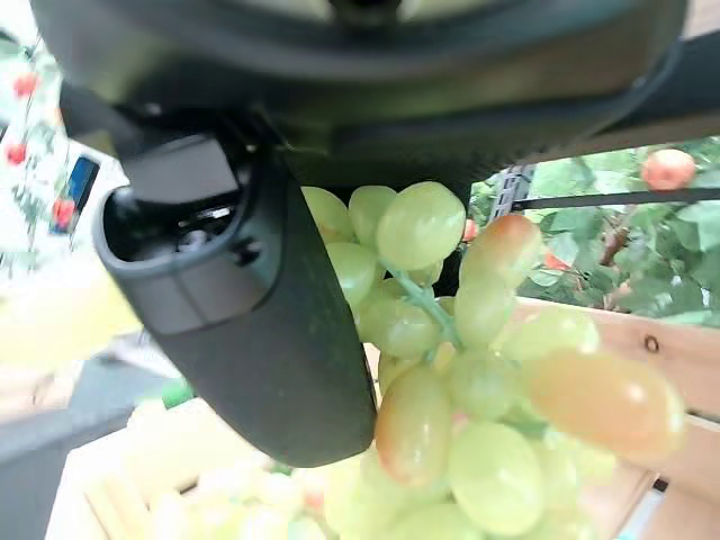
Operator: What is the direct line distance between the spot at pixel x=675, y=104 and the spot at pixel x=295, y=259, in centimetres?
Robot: 9 centimetres
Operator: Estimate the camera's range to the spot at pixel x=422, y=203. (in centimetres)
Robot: 8 centimetres
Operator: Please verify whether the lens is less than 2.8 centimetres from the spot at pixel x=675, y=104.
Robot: no
